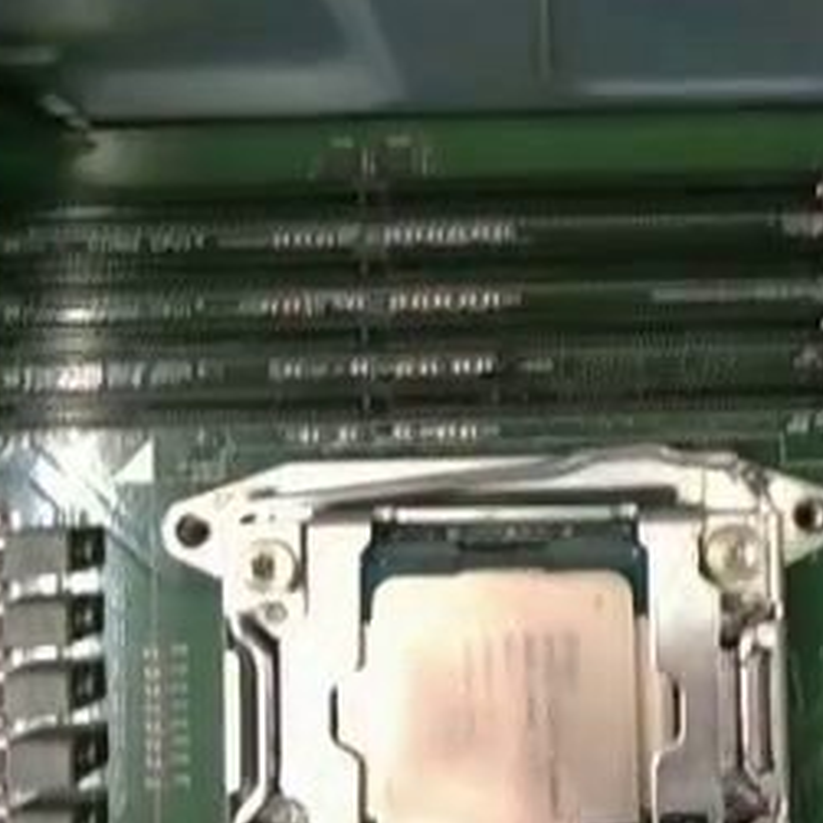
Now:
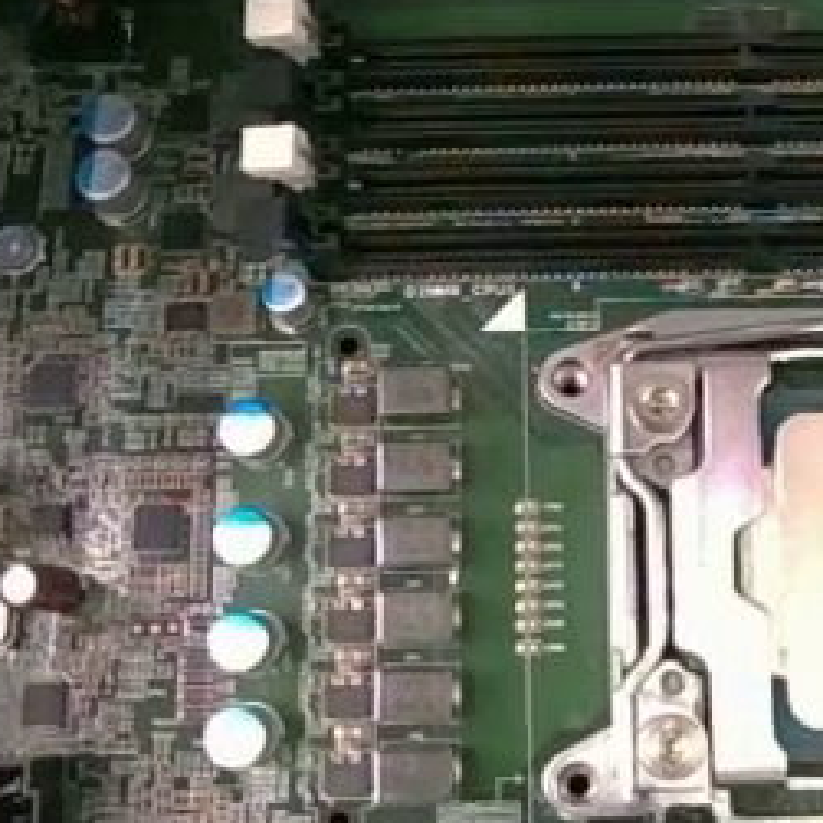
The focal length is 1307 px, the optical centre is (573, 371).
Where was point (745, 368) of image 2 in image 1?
[349, 531]
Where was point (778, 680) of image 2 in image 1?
[369, 821]
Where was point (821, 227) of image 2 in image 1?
[436, 382]
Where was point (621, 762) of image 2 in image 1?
out of view
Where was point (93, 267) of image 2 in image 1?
out of view
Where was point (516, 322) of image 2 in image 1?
[144, 473]
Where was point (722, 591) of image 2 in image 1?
[321, 740]
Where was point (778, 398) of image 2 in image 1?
[383, 556]
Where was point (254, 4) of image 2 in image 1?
out of view
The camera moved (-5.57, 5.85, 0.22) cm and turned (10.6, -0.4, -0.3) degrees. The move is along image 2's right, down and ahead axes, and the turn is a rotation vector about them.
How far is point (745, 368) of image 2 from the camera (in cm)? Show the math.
Same point in image 1: (349, 531)
Lens distortion: small
Corrected for the turn = (349, 531) rotated by (-10.6, 0.4, 0.3) degrees = (348, 784)
Disparity in y = 784 − 368 = 416 px
Pixels from centre = 784 − 371 = 413 px
Depth = (focal length × move down − pixels from centre × move ahead) / disparity = (1307 × 5.85 − 413 × 0.22) / 416 = (7645.95 − 90.86) / 416 = 7555.09 / 416 = 18.2 cm
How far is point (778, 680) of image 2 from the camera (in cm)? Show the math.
Same point in image 1: (369, 821)
Lens distortion: small
Corrected for the turn = (369, 821) rotated by (-10.6, 0.4, 0.3) degrees = (358, 1112)
Disparity in y = 1112 − 680 = 432 px
Pixels from centre = 1112 − 371 = 741 px
Depth = (focal length × move down − pixels from centre × move ahead) / disparity = (1307 × 5.85 − 741 × 0.22) / 432 = (7645.95 − 163.02) / 432 = 7482.93 / 432 = 17.3 cm
